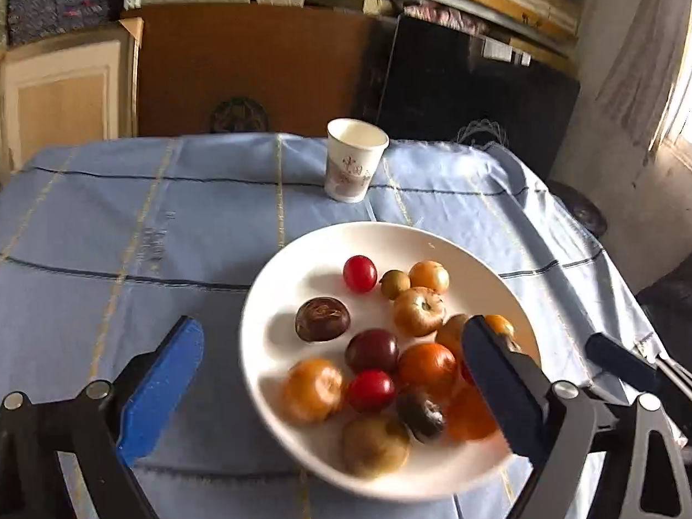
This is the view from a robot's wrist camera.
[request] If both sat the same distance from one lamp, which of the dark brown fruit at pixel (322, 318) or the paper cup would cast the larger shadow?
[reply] the paper cup
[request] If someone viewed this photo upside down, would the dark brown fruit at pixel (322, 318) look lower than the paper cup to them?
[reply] no
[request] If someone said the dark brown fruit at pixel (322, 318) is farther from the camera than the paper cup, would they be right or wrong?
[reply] wrong
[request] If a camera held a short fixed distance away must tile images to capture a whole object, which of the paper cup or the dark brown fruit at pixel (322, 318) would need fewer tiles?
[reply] the dark brown fruit
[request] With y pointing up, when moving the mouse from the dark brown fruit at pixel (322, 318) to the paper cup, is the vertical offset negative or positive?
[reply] positive
